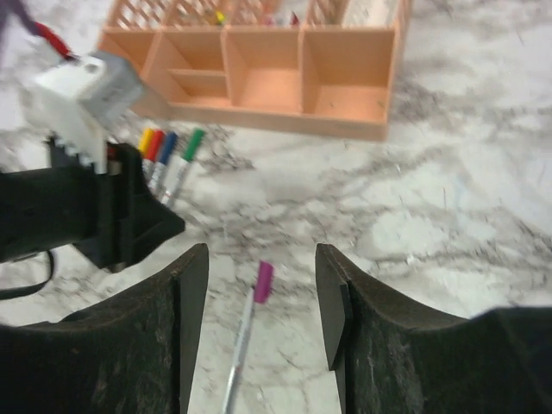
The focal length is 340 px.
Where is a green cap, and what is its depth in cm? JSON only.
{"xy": [188, 154], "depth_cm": 40.8}
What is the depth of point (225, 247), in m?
0.370
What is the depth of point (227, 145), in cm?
40.1
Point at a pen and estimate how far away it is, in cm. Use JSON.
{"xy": [260, 293], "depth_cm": 33.6}
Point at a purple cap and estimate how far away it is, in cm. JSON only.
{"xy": [265, 273], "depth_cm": 34.0}
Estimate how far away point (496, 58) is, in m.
0.334
